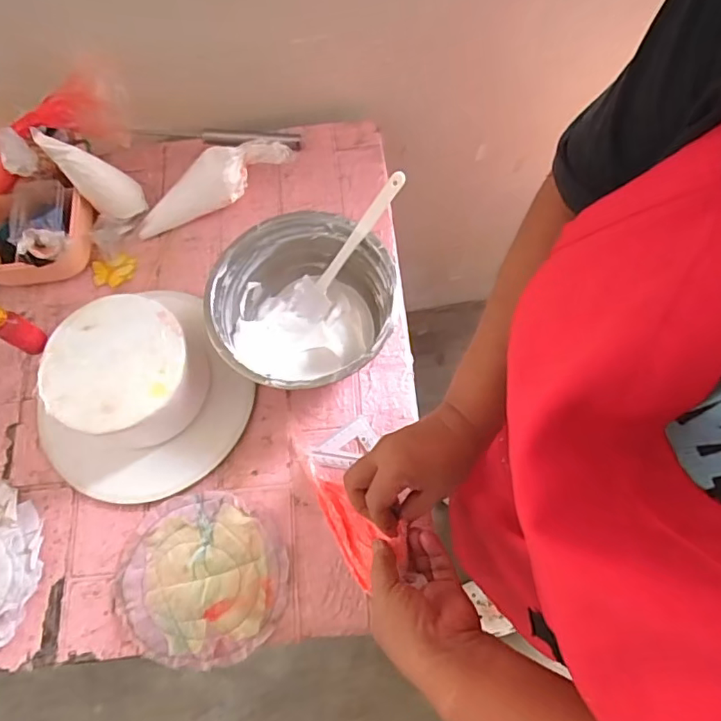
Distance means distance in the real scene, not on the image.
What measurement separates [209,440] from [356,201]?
1.152 feet

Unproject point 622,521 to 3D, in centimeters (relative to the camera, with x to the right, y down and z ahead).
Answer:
(9.8, 6.0, 20.1)

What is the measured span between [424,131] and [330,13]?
24.2cm

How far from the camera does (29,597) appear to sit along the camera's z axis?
1.789 ft

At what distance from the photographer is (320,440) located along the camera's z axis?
23.21 inches

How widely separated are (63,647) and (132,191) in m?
0.517

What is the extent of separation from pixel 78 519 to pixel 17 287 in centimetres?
30.2

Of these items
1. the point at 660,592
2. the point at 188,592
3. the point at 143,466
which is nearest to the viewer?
the point at 660,592

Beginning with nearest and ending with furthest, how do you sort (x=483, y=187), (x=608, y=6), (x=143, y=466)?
(x=143, y=466)
(x=608, y=6)
(x=483, y=187)

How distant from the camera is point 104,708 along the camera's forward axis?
3.509ft

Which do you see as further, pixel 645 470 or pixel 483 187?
pixel 483 187

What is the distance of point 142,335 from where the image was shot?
0.547 metres

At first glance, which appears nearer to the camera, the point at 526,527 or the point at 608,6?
the point at 526,527

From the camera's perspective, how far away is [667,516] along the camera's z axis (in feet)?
0.654

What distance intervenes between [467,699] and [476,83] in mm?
720

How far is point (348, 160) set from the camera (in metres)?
0.712

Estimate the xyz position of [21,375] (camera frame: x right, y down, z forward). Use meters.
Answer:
(-0.400, 0.018, 0.634)

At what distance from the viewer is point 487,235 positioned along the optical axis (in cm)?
103.5

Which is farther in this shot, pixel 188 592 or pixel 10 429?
pixel 10 429

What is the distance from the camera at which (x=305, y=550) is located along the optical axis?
550 millimetres

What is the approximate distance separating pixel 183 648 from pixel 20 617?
6.83 inches

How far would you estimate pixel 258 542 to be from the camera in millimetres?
547

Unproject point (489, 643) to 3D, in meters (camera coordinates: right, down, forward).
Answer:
(0.087, 0.192, 0.365)
